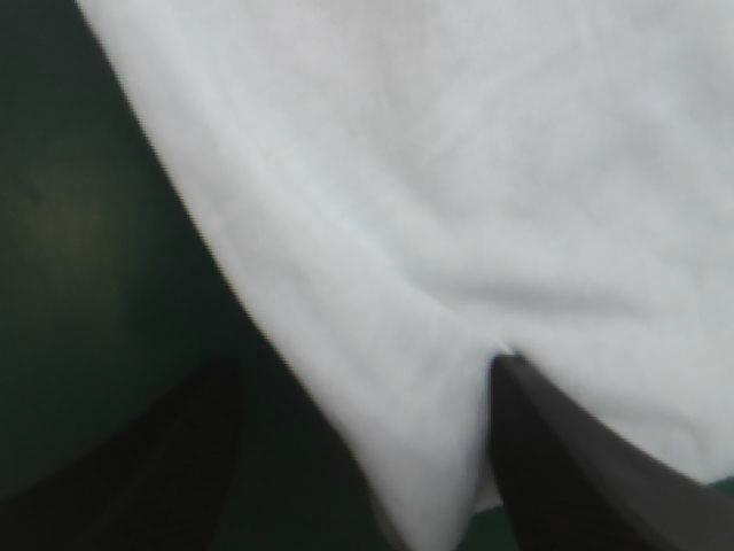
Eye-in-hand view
What's the left-right separation from the fingertips to the cloth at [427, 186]?
I'd say 11 mm right.
Please tell me the depth of the cloth as seen from the camera.
Its depth is about 111 mm.
